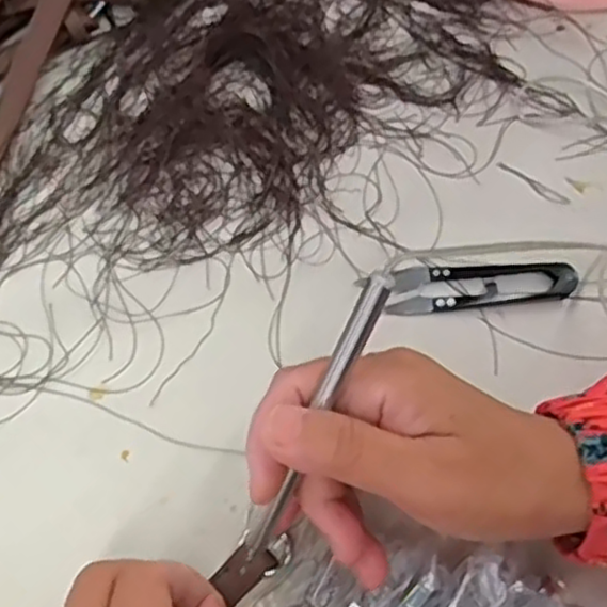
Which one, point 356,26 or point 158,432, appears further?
point 356,26

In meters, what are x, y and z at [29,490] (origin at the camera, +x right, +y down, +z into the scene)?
(-0.121, 0.082, 0.327)

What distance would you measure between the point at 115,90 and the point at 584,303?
271 mm

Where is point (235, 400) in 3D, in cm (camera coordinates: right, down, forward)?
(-3.2, 4.5, 34.9)

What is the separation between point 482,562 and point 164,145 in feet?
0.846

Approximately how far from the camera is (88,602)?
257mm

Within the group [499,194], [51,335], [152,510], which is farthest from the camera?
[499,194]

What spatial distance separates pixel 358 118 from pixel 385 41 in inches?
2.02

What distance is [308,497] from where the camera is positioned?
27.9 centimetres

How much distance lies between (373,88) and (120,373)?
0.208 m

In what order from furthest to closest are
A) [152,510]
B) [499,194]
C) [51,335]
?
[499,194] > [51,335] > [152,510]

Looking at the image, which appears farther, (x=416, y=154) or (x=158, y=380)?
(x=416, y=154)

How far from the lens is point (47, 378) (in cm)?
35.1

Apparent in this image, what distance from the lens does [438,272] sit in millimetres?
376

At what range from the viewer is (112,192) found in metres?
0.395

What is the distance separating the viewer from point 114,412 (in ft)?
1.130

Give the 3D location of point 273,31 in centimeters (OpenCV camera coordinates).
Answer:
(-1.7, -14.8, 42.6)

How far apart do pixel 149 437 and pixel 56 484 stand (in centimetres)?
4.6

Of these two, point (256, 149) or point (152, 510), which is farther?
point (256, 149)

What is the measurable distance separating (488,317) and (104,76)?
247 millimetres

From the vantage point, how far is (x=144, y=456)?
13.24 inches

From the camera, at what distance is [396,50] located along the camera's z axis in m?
0.433

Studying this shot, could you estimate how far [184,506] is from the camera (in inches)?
12.74
